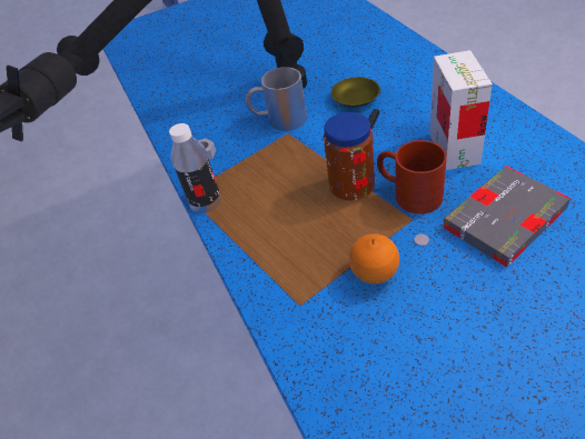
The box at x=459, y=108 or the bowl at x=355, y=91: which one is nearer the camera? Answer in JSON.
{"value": "box"}

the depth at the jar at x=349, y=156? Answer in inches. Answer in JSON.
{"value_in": 31.1}

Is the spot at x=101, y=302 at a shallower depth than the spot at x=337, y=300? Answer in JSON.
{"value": false}

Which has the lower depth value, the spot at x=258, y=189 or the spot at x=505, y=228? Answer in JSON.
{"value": "spot at x=505, y=228"}

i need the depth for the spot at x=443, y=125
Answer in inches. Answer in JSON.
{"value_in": 33.4}

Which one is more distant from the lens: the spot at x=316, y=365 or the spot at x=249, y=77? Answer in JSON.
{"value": "spot at x=249, y=77"}

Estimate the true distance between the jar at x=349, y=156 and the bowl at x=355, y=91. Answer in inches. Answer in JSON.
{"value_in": 12.7}

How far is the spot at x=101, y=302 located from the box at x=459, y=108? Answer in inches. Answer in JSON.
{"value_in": 57.9}

